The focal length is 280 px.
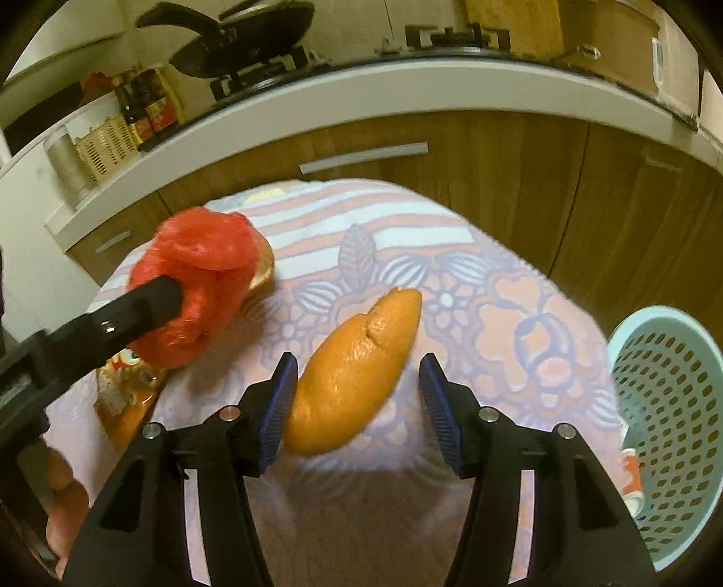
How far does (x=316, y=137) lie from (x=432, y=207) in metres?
0.155

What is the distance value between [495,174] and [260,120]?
27.8 cm

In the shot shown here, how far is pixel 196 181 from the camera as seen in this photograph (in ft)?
0.978

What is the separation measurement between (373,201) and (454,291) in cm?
10.7

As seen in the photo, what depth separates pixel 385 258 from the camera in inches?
7.02

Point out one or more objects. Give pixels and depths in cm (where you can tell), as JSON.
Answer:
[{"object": "can", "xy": [631, 479]}, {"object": "orange peel", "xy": [357, 375], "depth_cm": 11.2}, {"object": "teal perforated basket", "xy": [673, 434]}, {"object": "kitchen counter", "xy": [362, 90], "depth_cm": 21.7}]

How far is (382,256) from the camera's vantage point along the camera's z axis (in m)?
0.180

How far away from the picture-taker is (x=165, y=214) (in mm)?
335

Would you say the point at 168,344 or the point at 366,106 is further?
the point at 366,106

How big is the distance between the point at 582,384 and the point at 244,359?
0.202 m

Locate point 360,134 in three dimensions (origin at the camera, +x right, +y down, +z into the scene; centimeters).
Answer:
(0.0, -17.0, 26.2)

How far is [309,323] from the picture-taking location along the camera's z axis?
0.168 meters

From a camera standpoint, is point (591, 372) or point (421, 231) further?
point (421, 231)

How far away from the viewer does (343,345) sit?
0.386 feet

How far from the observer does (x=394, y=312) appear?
0.125 m

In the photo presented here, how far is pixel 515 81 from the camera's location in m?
0.187

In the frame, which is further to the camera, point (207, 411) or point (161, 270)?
point (207, 411)

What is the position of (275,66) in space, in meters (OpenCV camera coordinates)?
(-0.170, -0.457, 0.401)
